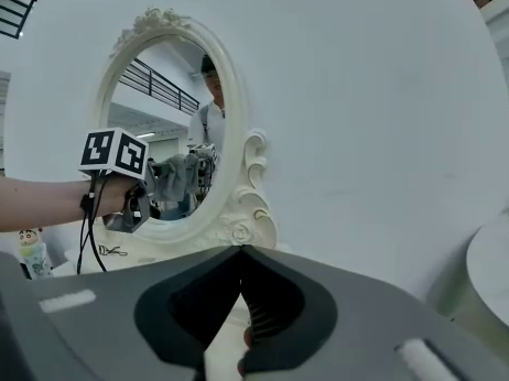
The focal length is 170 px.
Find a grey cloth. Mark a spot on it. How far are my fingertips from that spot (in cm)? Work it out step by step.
Where the fingertips would meet: pixel (232, 245), depth ≈ 10.7 cm
Grey cloth: pixel (175, 182), depth ≈ 36.0 cm
Forward = object depth - fingertip depth = 36.0 - 10.7 = 25.3 cm
Right of the fingertips ≈ -14.4 cm
Down from the fingertips ≈ -1.8 cm
Total distance = √(forward² + right² + down²) = √(25.3² + (-14.4)² + (-1.8)²) = 29.2 cm
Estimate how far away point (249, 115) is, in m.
0.371
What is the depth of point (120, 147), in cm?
20.7
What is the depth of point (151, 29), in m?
0.377
